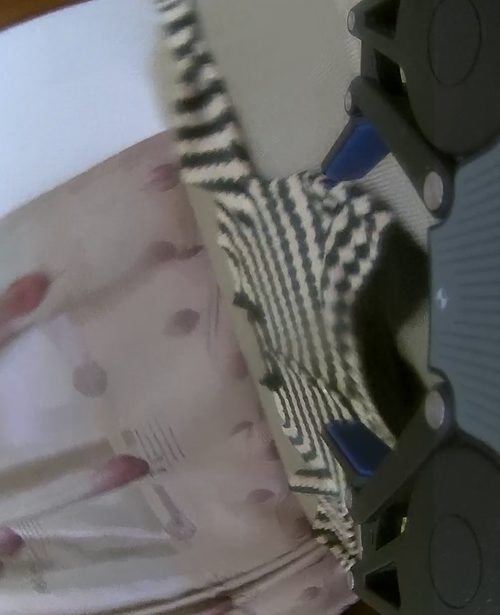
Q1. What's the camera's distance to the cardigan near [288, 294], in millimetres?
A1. 449 millimetres

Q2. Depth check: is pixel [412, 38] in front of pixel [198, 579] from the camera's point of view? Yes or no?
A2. Yes

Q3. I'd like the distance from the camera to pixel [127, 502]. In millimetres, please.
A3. 777 millimetres

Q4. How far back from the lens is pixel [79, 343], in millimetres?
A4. 705 millimetres

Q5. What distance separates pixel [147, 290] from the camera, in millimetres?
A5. 744 millimetres

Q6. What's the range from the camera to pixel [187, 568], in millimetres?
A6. 805 millimetres

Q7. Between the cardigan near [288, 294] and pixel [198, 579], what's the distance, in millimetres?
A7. 845 millimetres

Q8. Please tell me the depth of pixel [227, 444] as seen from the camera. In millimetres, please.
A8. 849 millimetres

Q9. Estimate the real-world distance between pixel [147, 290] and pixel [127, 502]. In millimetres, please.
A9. 516 millimetres

